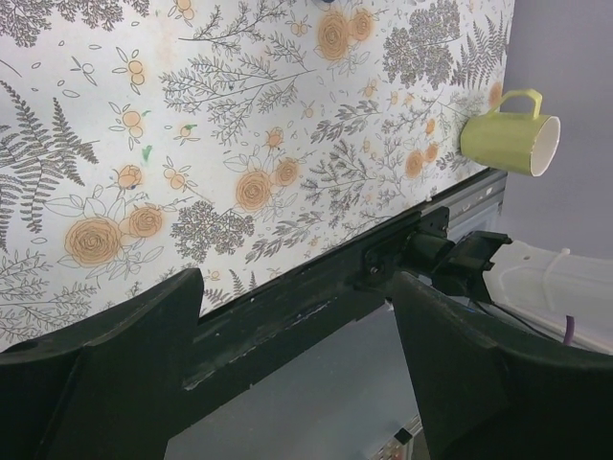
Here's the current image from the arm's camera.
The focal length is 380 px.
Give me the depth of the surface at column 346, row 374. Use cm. The camera is 58.5 centimeters from the surface at column 346, row 374.
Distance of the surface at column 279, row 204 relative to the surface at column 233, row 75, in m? Straight line: 0.134 meters.
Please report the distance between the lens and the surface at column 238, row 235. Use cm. It's about 37.4 centimeters away.
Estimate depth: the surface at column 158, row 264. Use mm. 330 millimeters from the camera.
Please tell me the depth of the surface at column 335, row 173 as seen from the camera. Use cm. The depth is 43.2 centimeters.
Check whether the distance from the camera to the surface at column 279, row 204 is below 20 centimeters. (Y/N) N
